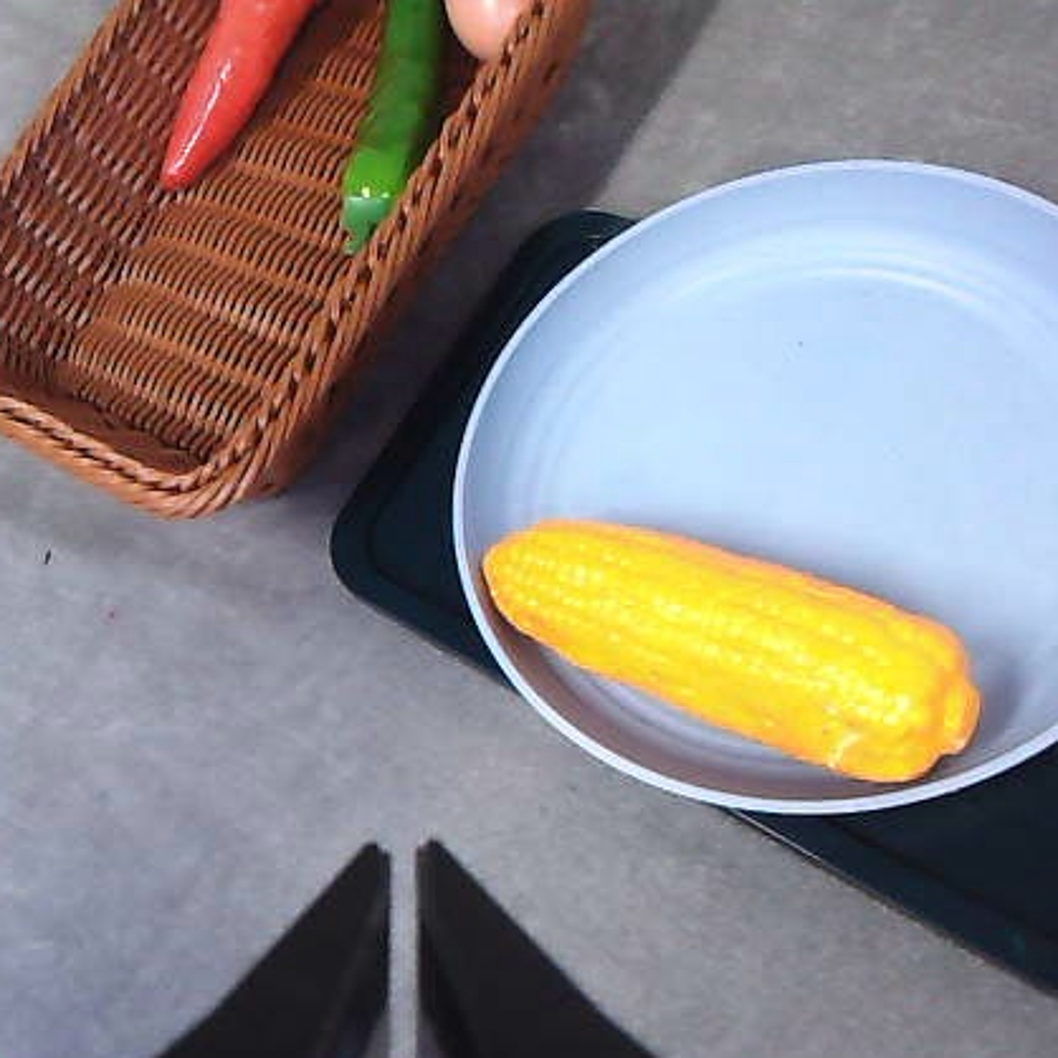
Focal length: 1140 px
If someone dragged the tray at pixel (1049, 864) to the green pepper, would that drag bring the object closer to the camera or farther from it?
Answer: Farther.
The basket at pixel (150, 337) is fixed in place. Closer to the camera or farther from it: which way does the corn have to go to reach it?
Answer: Farther.
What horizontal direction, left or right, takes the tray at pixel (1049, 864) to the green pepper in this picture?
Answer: Left.
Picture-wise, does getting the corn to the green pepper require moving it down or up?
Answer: Up.
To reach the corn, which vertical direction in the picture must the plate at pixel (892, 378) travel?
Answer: Down.
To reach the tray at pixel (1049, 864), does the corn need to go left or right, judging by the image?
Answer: Right.
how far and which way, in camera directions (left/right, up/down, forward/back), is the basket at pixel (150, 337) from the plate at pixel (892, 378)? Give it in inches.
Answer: 9.8 inches to the left; 1.6 inches up; 4.7 inches forward.
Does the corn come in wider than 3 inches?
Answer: No.
